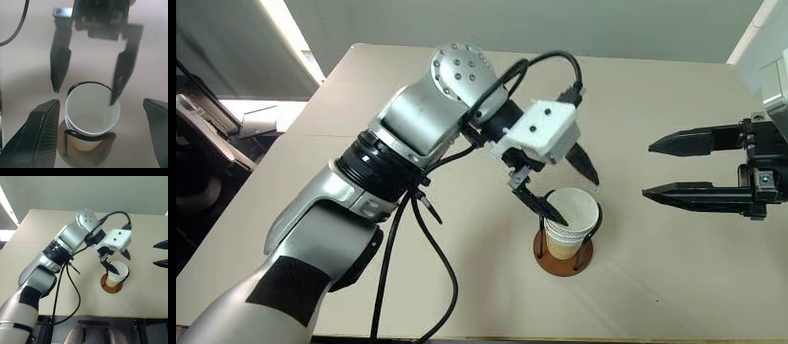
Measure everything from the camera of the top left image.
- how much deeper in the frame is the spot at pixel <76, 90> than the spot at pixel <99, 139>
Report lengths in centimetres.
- about 4.0 cm
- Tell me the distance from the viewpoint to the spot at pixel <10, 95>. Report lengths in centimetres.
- about 35.8 cm
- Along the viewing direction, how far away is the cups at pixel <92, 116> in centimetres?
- about 31.2 cm
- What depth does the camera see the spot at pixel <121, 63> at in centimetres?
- about 17.6 cm
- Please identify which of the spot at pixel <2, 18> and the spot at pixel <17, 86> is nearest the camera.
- the spot at pixel <17, 86>
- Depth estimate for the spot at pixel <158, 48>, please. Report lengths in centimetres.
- about 47.7 cm
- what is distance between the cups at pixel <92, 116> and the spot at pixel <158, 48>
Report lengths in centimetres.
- about 28.9 cm
